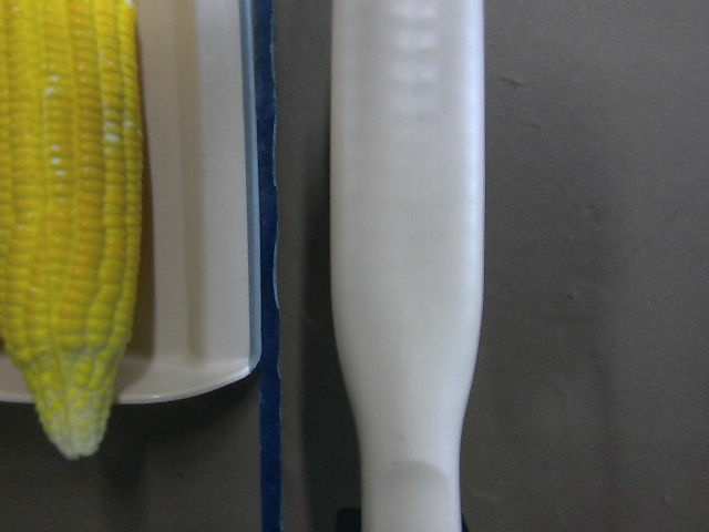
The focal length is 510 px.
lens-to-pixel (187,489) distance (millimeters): 239
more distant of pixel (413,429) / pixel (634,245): pixel (634,245)
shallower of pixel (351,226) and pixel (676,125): pixel (351,226)
